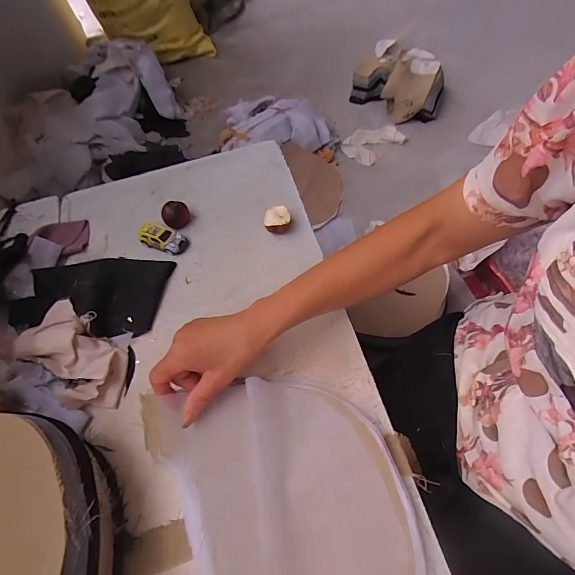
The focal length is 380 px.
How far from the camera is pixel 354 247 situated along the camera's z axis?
14.87 inches

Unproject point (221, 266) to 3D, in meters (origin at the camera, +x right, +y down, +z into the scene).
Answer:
(-0.084, -0.026, 0.485)

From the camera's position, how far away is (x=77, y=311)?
1.483ft

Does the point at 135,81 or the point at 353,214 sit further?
the point at 135,81

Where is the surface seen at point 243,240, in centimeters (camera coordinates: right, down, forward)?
(-5.7, -6.1, 50.2)

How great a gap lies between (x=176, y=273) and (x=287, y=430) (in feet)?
0.802

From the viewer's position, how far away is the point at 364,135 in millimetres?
1192

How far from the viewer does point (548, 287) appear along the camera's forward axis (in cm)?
25.2

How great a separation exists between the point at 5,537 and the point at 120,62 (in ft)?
4.312

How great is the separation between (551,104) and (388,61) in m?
1.107

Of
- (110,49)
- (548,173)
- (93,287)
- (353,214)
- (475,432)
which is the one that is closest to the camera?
(548,173)

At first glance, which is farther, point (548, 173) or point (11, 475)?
point (11, 475)

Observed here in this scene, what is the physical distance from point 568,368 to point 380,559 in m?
0.207

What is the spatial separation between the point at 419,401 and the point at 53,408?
400 millimetres

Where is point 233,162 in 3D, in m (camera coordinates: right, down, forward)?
(-0.080, -0.184, 0.573)

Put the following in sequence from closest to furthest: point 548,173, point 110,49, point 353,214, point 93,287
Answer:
point 548,173
point 93,287
point 353,214
point 110,49

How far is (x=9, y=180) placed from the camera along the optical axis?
3.488 ft

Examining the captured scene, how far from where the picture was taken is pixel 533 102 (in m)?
0.259

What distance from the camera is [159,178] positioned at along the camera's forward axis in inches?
22.92

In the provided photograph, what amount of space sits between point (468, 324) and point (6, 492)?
53.4 cm

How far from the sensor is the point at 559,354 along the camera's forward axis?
257 millimetres

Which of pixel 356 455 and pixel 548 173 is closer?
pixel 548 173

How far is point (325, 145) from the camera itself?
1.157 m
